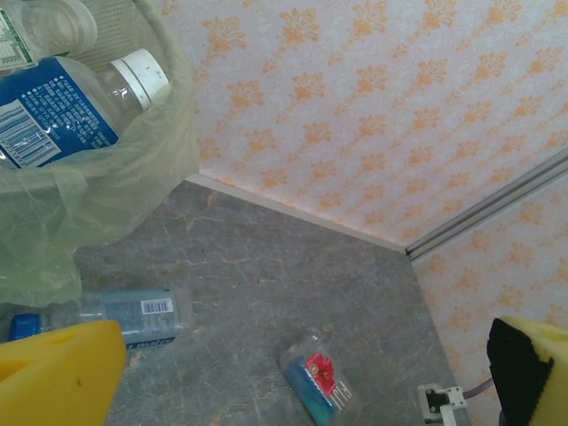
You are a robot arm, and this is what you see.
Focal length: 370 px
If you removed whichever of the blue cap at 24,324 or the white cap at 142,72 is further left in the image, which would remain?
a. the blue cap
b. the white cap
b
A hand reaching in from which edge of the photo is more likely to knock the blue cap at 24,324, left or right?
a. left
b. right
a
Suppose the image is cut down the middle and the two halves trade places. Would the white cap at 142,72 then sit in the left-hand half?
a. yes
b. no
b
In a coordinate system for this image where y increases upward, would the white cap at 142,72 get a higher y value than the blue cap at 24,324?
a. no
b. yes
b
